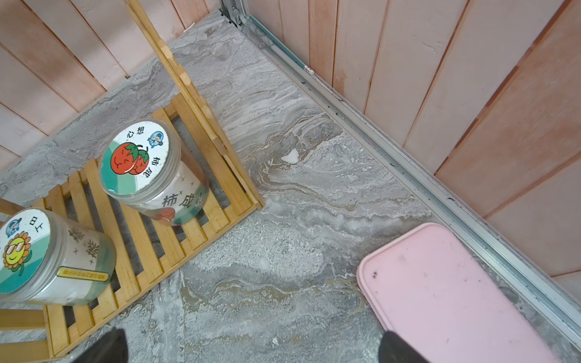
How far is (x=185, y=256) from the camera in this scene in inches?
11.45

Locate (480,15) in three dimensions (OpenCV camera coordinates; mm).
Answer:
(137, -114, 225)

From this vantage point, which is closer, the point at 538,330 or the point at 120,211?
the point at 538,330

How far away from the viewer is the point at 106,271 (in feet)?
0.907

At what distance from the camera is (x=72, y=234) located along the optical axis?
0.803 ft

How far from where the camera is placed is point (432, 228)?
267 mm

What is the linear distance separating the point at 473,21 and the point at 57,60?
53.4 cm

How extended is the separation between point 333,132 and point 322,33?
13.7cm

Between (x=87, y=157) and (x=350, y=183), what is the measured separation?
407 millimetres

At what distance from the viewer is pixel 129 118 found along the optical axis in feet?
1.384

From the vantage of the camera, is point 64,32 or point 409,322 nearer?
point 409,322

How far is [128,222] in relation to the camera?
1.030 feet

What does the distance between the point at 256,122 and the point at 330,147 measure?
0.354 feet

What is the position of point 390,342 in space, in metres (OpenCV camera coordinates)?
(0.033, 0.051, 0.096)

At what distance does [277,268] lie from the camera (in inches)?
11.55

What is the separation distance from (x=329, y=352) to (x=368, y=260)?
0.089 m

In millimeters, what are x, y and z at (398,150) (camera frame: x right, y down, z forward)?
(137, -38, 379)

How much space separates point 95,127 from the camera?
0.421 metres

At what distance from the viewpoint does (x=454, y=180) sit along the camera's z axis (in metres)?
0.339

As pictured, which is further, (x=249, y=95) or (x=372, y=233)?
(x=249, y=95)

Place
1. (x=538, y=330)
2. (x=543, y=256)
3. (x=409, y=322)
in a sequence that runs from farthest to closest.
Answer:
1. (x=543, y=256)
2. (x=538, y=330)
3. (x=409, y=322)

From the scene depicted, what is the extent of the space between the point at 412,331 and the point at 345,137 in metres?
0.205

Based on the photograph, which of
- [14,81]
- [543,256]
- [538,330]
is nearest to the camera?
[538,330]
